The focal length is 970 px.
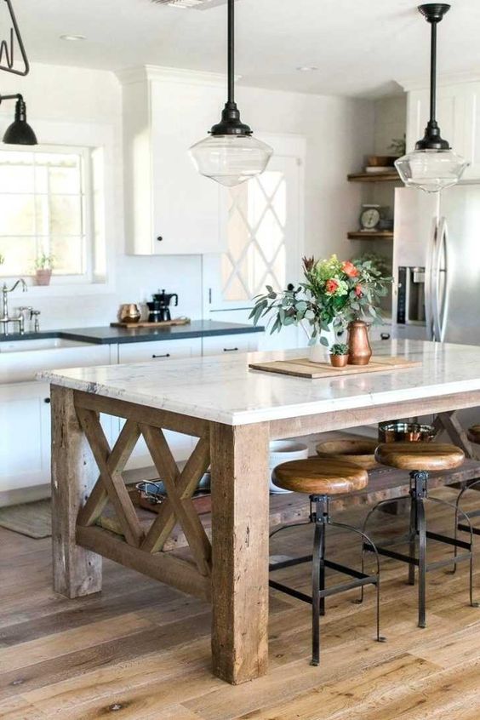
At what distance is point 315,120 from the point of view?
7535mm

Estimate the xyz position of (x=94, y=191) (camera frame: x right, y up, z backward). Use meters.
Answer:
(-0.98, 1.13, -6.47)

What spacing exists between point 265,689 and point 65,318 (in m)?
3.59

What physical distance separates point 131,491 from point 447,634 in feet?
4.57

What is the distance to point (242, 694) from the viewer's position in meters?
3.15

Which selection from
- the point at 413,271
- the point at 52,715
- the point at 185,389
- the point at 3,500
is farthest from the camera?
the point at 413,271

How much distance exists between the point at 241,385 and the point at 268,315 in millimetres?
3803

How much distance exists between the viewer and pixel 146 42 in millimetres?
5414

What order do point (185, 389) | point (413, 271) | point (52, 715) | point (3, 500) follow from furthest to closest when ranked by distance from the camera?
1. point (413, 271)
2. point (3, 500)
3. point (185, 389)
4. point (52, 715)

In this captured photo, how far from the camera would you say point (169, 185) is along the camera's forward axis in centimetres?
632

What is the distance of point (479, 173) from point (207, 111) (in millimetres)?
1845

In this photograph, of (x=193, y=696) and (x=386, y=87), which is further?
(x=386, y=87)

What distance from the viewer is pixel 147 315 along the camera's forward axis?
6.65 m

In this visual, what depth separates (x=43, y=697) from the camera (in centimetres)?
312

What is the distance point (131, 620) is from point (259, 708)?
2.87 feet

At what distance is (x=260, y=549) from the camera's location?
3254 mm

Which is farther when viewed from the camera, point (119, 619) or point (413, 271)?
point (413, 271)

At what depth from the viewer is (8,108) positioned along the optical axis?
19.3 ft

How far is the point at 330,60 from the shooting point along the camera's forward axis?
6023 millimetres

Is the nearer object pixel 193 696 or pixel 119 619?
pixel 193 696

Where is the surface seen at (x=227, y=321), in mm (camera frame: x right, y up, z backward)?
(-91, 286, -7152)

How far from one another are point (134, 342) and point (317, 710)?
3216 millimetres

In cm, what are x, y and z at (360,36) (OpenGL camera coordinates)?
(66, 177, -529)
